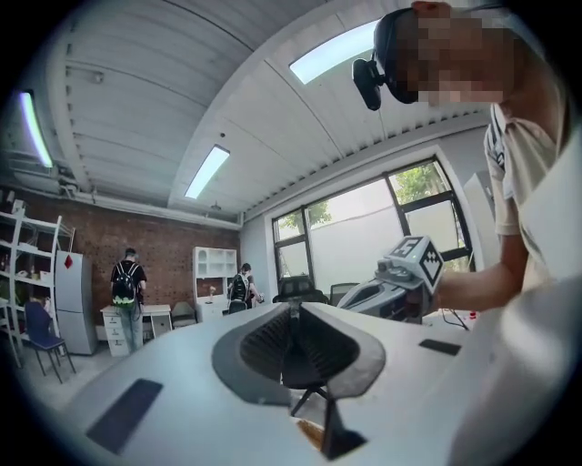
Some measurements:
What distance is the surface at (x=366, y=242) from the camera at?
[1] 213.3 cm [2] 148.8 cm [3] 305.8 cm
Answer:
1
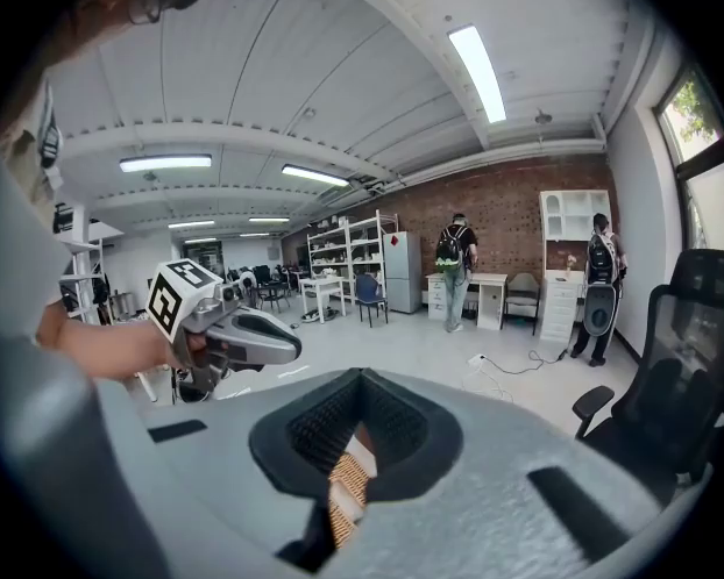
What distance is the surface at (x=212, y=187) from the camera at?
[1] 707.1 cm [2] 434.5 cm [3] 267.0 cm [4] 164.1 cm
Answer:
3
